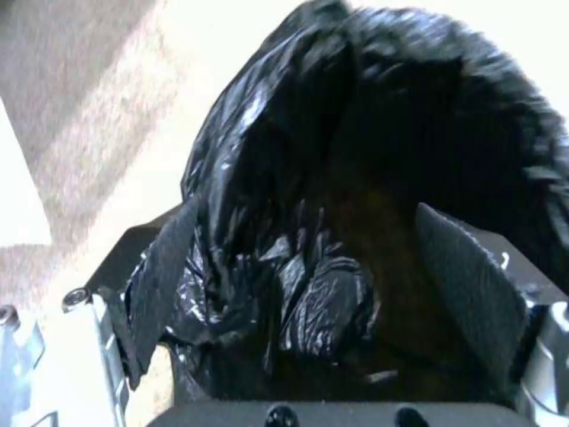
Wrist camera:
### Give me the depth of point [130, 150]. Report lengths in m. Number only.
0.407

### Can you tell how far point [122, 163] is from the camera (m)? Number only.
0.401

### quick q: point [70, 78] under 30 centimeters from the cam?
no

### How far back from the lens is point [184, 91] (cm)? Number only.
43.6

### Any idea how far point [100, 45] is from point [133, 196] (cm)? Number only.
18.0

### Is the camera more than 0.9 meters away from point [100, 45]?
no

